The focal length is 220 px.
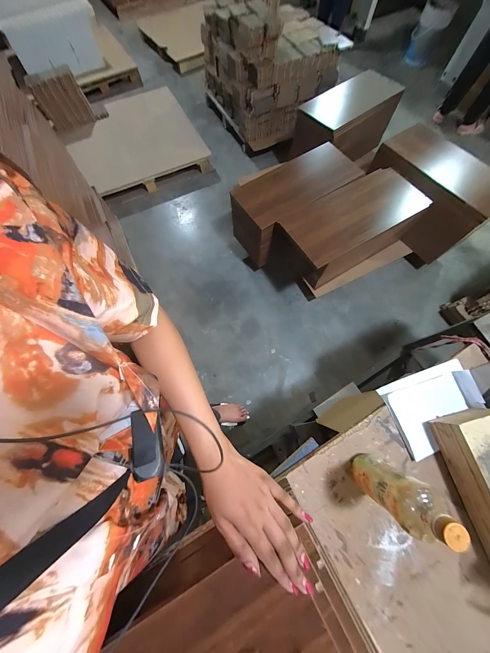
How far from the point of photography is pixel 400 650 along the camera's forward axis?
15.41 inches

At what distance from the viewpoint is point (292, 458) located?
483mm

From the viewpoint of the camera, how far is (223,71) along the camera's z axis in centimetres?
180.9

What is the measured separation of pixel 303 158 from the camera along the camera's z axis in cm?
134.6

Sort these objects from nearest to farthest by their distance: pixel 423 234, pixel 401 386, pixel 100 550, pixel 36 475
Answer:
pixel 36 475 < pixel 100 550 < pixel 401 386 < pixel 423 234

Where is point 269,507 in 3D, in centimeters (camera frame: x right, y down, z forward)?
(3.2, 23.4, 28.9)

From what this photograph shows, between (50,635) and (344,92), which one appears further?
(344,92)

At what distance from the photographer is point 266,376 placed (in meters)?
1.37

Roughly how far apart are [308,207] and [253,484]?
4.266 ft

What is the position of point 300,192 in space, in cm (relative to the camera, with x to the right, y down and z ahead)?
(31.8, -76.3, 126.7)

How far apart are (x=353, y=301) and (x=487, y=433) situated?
1.20m

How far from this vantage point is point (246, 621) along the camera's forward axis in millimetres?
261

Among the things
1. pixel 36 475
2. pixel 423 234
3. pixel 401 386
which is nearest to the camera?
pixel 36 475

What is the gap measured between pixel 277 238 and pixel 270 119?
1328mm

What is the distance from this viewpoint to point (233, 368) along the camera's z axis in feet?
4.47

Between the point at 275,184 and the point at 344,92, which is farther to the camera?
the point at 344,92

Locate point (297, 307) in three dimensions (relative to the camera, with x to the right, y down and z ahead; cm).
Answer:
(35.5, -12.8, 150.2)

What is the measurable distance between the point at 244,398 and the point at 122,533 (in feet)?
3.81

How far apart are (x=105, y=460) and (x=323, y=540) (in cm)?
47.3

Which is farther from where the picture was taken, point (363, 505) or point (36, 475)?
point (363, 505)

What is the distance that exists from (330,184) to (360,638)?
1595 millimetres

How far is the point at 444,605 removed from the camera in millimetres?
413

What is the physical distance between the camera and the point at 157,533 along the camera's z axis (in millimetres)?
362
